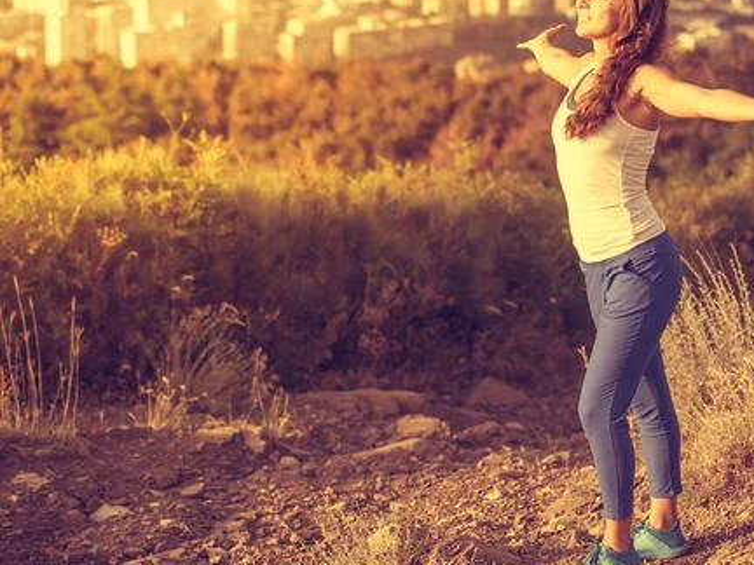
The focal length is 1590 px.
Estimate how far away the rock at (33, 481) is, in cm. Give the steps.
Edges: (13, 477), (48, 484)
True size ≈ 13.3 cm
Size in the image = √((48 - 13)² + (484 - 477)²) = 36 px
Depth = focal length · true size / size in the image = 1590 · 13.3 / 36 = 587.4 cm
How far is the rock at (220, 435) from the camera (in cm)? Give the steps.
Edges: (196, 437), (240, 432)
True size ≈ 18.6 cm
Size in the image = √((240 - 196)² + (437 - 432)²) = 44 px
Depth = focal length · true size / size in the image = 1590 · 18.6 / 44 = 672.1 cm
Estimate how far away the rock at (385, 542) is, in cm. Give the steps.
Edges: (366, 540), (400, 540)
True size ≈ 10.3 cm
Size in the image = 400 - 366 = 34 px
Depth = focal length · true size / size in the image = 1590 · 10.3 / 34 = 481.7 cm
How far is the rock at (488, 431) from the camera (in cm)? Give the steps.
Edges: (454, 436), (523, 430)
True size ≈ 32.9 cm
Size in the image = √((523 - 454)² + (436 - 430)²) = 69 px
Depth = focal length · true size / size in the image = 1590 · 32.9 / 69 = 758.1 cm
